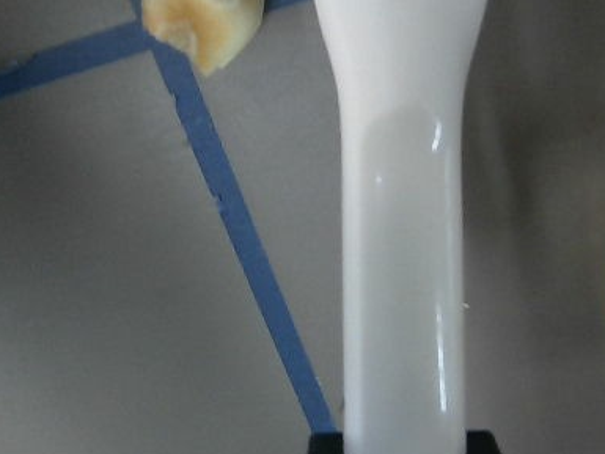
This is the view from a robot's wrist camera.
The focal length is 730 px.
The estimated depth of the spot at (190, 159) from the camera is 24.2 cm.
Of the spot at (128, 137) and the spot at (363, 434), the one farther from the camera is the spot at (128, 137).
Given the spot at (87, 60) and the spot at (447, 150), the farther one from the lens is the spot at (87, 60).
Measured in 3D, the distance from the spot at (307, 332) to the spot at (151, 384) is 6.6 cm.
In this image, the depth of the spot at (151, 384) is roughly 28.4 cm.
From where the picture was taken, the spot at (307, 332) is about 26.7 cm away.
